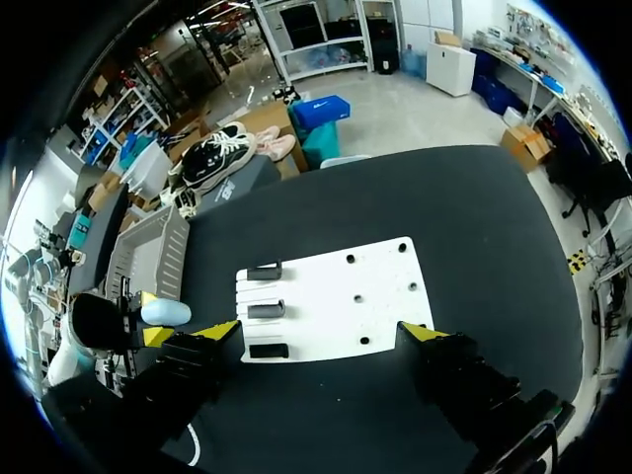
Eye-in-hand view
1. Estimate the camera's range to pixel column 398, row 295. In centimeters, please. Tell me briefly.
In this image, the depth of pixel column 398, row 295 is roughly 27.6 cm.
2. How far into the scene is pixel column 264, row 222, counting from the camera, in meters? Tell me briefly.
Along the camera's viewing axis, pixel column 264, row 222 is 0.391 m out.
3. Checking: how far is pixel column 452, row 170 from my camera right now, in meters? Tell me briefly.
The distance between the lens and pixel column 452, row 170 is 0.343 m.
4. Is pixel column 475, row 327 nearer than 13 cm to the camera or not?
No
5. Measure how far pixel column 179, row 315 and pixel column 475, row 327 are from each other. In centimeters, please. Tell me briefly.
Measured point to point, pixel column 179, row 315 and pixel column 475, row 327 are 38.1 cm apart.
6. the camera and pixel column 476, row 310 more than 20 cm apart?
Yes
